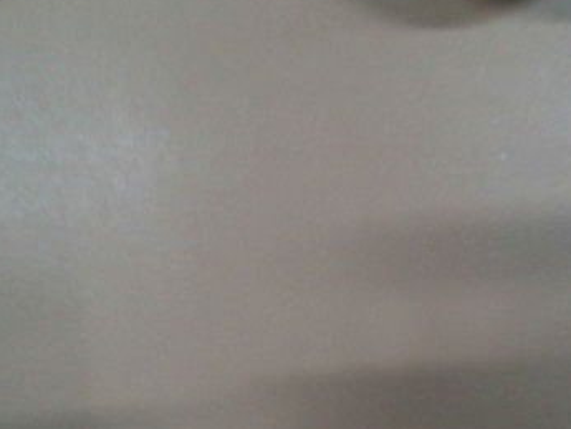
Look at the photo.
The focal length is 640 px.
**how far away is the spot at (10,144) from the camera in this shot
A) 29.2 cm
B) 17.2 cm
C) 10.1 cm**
A

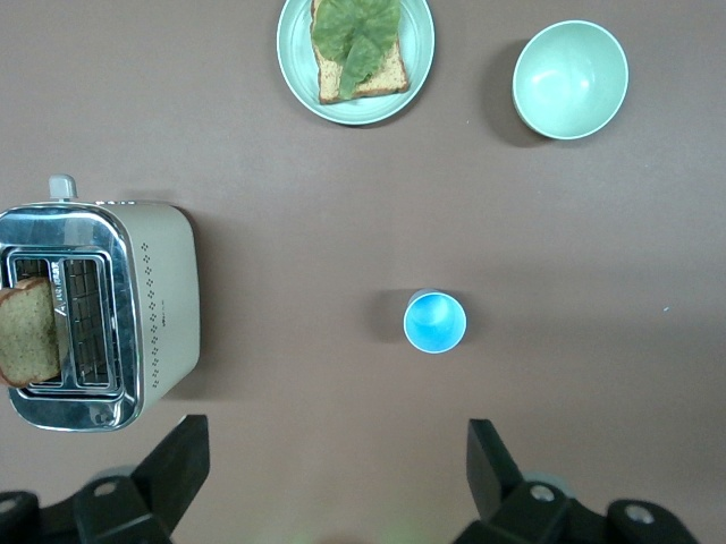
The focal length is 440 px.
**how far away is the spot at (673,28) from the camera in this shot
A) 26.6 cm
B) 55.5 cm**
B

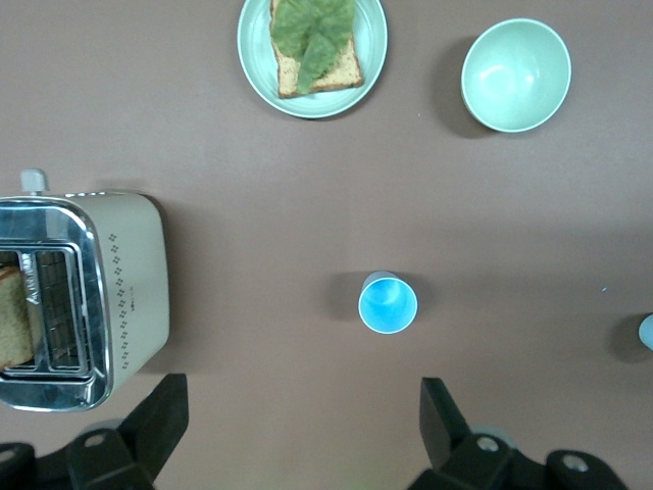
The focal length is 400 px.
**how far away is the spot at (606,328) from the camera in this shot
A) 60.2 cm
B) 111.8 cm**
A

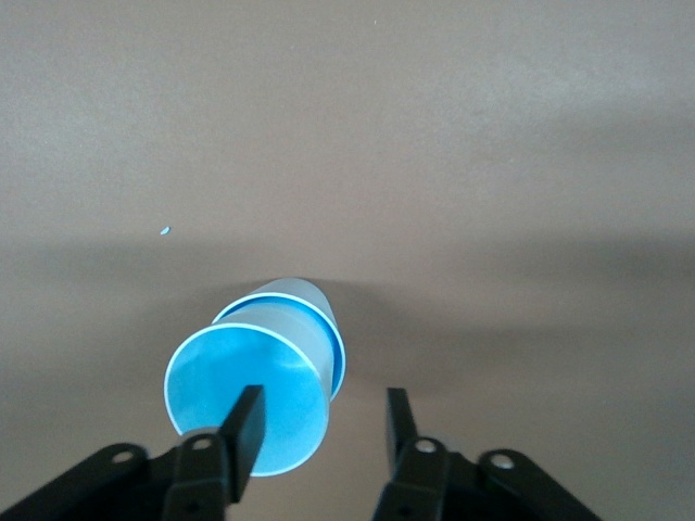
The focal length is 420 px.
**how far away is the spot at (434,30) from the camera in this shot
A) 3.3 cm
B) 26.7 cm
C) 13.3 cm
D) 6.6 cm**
B

